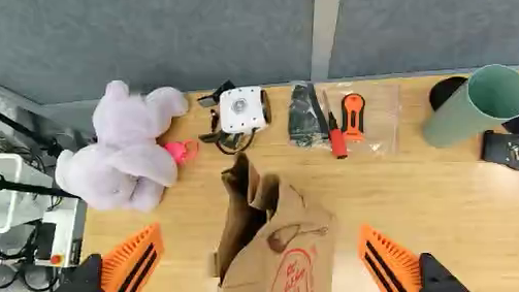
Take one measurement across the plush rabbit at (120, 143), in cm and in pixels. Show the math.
Physical span ~ 24.2 cm
Edges: (110, 208), (128, 93)
Span in pixels = sqrt((128 - 110)**2 + (208 - 93)**2) = 116 px
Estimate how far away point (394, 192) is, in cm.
51.1
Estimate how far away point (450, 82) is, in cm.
52.3
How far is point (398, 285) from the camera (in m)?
0.128
